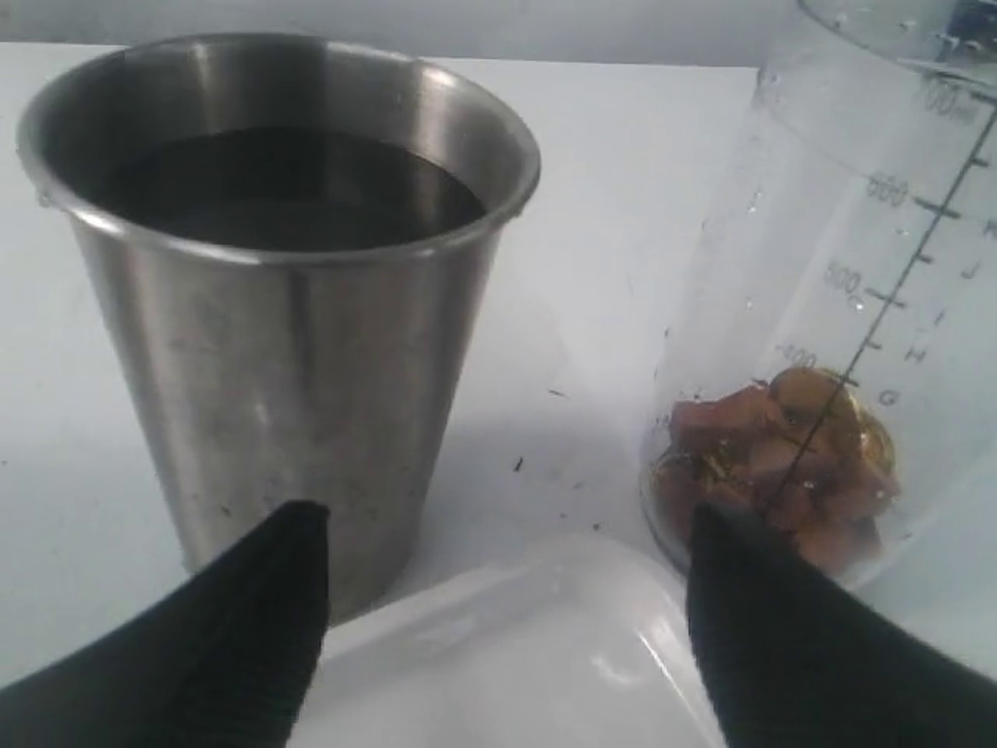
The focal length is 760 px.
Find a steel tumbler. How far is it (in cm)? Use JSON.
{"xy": [287, 314], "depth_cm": 11.9}
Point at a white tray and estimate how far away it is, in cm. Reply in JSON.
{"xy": [514, 661], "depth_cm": 19.4}
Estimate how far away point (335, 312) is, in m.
0.12
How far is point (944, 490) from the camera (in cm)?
18.5
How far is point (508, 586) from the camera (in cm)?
20.9
